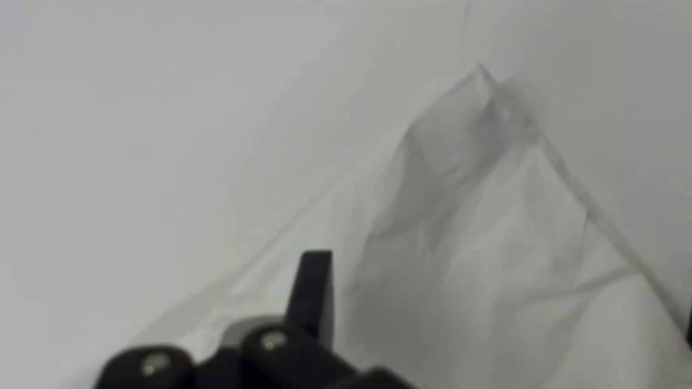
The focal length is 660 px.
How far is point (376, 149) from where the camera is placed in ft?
0.615

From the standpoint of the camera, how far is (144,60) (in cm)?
23.2

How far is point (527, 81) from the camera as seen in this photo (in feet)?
0.552

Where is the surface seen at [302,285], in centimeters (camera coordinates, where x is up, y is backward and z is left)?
(-1.9, -13.8, 0.9)

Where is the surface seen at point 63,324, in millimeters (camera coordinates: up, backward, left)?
(-48, -250, 103)

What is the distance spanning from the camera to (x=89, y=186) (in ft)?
0.802

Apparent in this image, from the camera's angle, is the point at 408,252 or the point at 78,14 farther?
the point at 78,14

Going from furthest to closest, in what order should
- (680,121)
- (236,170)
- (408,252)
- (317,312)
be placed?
(236,170), (408,252), (680,121), (317,312)

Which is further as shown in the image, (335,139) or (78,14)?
(78,14)

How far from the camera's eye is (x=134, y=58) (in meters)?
0.234

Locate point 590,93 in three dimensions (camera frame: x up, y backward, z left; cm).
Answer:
(2.5, -16.1, -6.0)

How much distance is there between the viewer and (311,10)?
0.200 m

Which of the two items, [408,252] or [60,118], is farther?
[60,118]

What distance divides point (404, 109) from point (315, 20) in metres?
0.041

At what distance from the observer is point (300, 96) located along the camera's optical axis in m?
0.202

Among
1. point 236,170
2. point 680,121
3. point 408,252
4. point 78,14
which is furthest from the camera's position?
point 78,14

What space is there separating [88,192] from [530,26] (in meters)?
0.165

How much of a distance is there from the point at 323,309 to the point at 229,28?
0.385ft

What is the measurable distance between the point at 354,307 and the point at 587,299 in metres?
0.063

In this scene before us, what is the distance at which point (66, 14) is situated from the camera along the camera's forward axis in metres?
0.251

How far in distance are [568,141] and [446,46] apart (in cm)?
4.2

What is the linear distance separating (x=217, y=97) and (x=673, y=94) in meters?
0.135

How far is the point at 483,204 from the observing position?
17.3 cm
